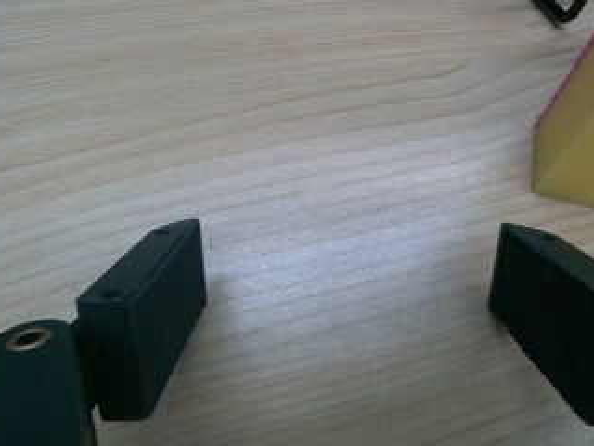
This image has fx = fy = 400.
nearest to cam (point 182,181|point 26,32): point 182,181
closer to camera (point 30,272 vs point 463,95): point 30,272
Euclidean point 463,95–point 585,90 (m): 0.04
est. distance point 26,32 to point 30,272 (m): 0.10
